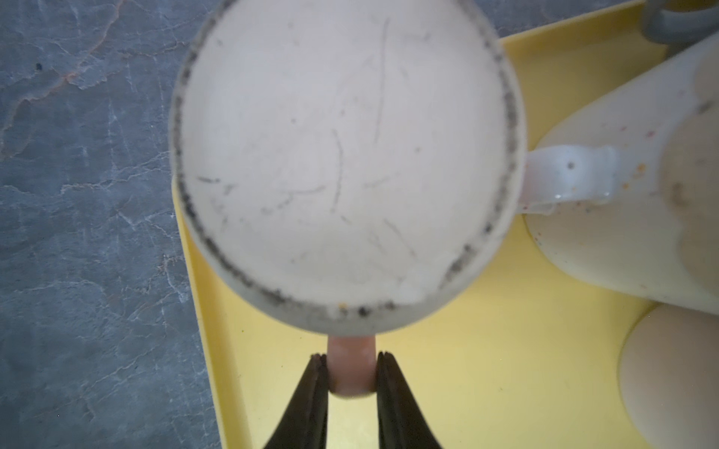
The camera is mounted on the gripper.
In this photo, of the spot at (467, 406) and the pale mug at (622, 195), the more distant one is the spot at (467, 406).
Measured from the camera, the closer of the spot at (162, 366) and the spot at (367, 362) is the spot at (367, 362).
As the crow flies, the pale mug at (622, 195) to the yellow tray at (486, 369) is 0.099 m.
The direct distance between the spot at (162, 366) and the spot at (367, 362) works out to 0.140 m.
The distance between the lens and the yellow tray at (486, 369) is 0.134 m.
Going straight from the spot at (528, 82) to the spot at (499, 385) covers 0.153 m.
